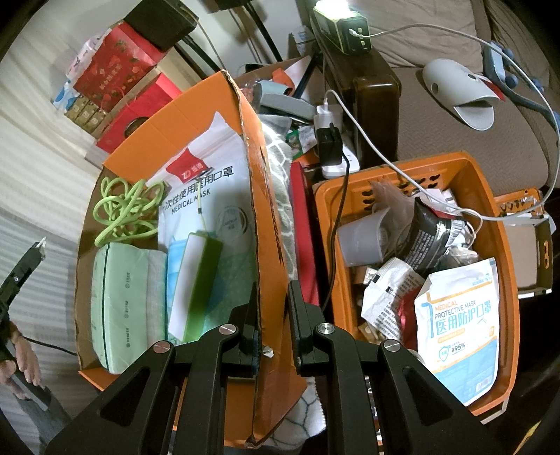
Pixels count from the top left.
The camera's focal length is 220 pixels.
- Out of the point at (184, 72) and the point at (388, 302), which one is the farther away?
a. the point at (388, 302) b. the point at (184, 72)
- b
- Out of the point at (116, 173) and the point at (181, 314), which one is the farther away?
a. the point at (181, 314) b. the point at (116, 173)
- b
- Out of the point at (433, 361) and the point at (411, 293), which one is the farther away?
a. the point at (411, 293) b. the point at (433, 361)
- a
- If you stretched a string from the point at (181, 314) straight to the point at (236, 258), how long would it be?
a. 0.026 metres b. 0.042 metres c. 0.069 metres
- c
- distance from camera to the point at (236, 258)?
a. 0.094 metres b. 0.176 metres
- b
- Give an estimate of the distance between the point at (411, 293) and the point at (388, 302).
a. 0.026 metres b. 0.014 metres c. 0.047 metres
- a
